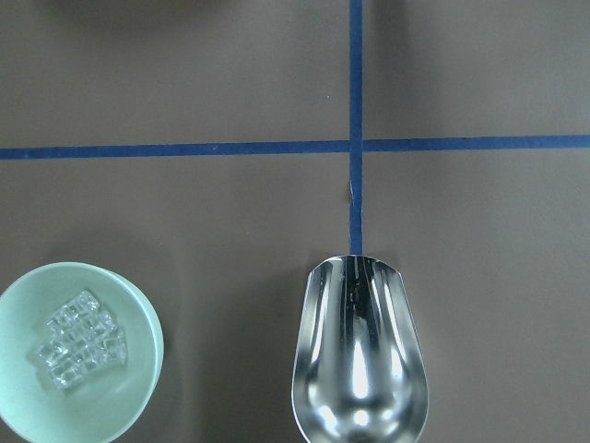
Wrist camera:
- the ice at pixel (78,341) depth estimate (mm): 354
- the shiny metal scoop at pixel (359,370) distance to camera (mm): 315
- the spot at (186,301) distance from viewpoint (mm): 359
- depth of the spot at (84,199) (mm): 369
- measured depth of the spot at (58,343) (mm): 353
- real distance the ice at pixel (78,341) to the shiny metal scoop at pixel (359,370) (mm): 231
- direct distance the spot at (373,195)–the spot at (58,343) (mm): 288
